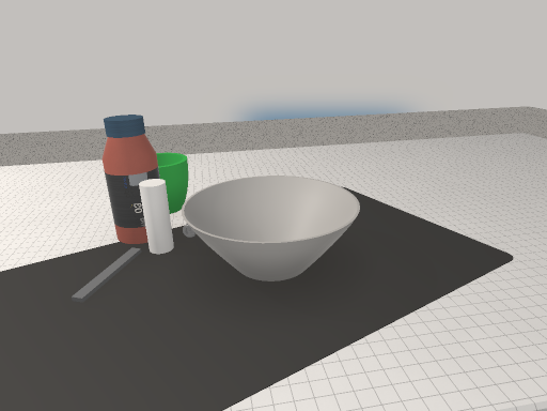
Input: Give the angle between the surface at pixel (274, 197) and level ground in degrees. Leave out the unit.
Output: 55
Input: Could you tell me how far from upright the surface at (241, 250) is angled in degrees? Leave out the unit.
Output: 33
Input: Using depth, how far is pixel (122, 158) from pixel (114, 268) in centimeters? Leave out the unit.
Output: 8.4
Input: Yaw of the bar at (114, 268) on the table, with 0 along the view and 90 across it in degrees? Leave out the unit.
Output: 15
